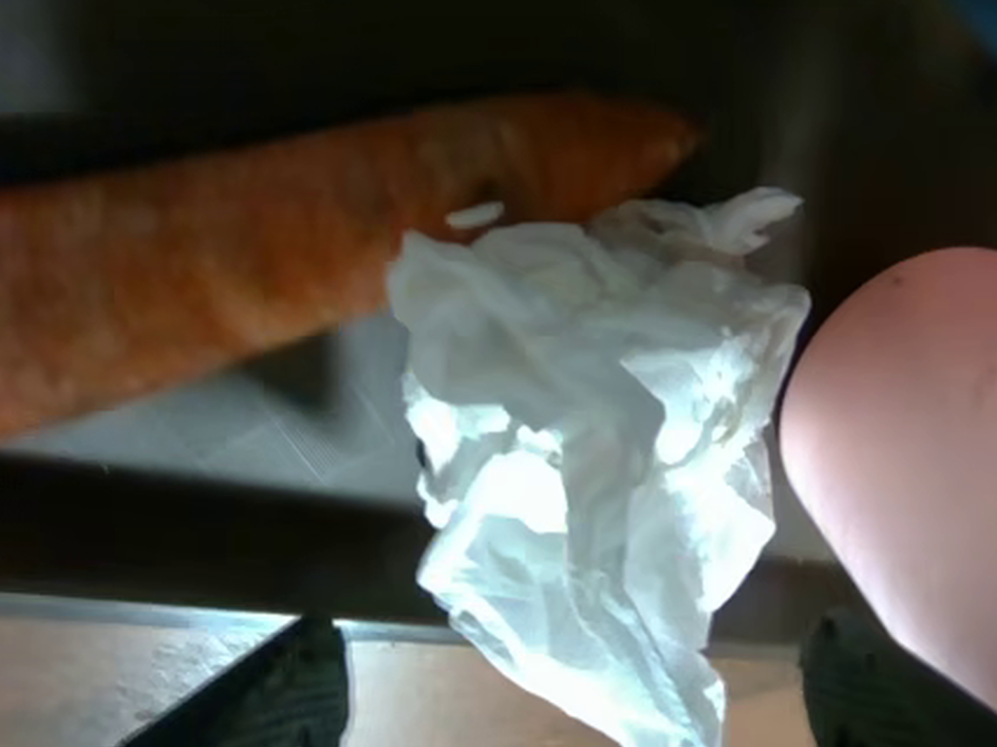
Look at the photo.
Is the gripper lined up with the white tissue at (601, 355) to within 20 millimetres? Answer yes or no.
No.
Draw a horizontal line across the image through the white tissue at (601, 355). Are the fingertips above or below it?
Below.
